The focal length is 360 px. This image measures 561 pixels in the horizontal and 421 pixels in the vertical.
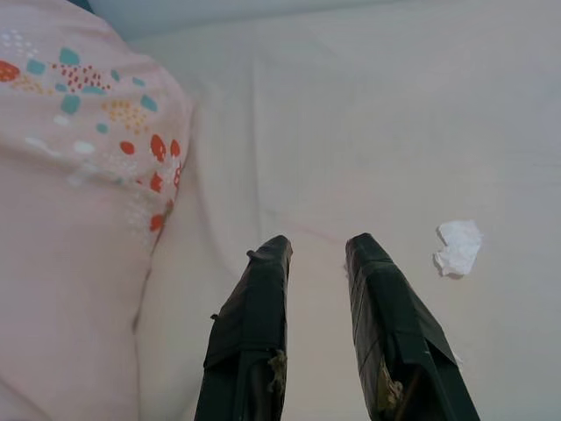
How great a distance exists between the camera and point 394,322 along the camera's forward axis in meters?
0.067

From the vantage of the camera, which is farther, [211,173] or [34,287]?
[211,173]

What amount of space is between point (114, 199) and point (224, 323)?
326 millimetres

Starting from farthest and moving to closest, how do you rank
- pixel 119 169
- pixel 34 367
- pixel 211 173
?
1. pixel 211 173
2. pixel 119 169
3. pixel 34 367

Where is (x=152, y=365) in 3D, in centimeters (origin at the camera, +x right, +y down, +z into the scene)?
(-12.3, 15.2, 34.0)

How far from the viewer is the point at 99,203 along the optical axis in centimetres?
34.2

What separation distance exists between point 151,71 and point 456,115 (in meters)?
0.426

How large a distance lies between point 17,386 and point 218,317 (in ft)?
0.854

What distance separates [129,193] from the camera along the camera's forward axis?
37.5cm

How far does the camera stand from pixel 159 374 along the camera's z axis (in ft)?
1.095

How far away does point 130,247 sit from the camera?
362 millimetres

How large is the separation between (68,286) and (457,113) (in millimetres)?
496

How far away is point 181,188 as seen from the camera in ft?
1.613

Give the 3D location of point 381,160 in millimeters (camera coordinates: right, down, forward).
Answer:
(130, -59, 456)

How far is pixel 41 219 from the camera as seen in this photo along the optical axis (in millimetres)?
304

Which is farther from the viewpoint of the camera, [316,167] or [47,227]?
[316,167]

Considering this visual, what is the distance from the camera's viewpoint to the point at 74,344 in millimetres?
283
